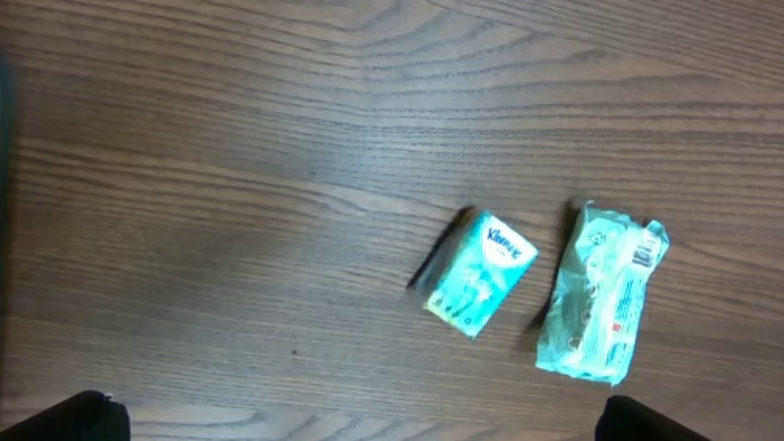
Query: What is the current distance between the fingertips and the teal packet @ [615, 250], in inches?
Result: Around 12.0in to the teal packet @ [615, 250].
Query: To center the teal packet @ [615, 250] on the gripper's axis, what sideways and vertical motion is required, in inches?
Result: The gripper should go 6.9in right and 3.4in down.
